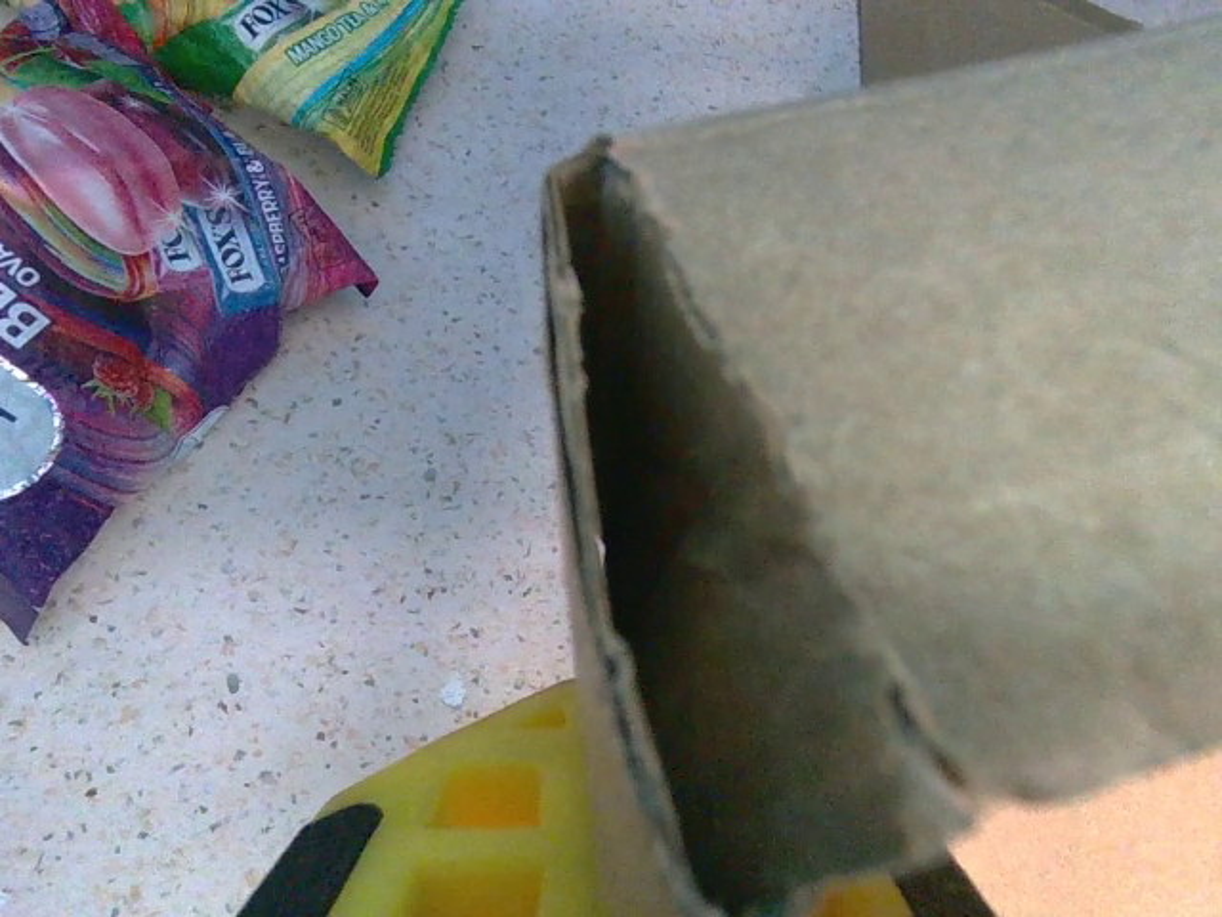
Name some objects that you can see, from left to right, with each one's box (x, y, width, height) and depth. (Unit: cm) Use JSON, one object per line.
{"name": "purple candy bag", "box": [0, 4, 376, 638], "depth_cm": 21.2}
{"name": "green yellow candy bag", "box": [57, 0, 403, 176], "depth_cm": 24.9}

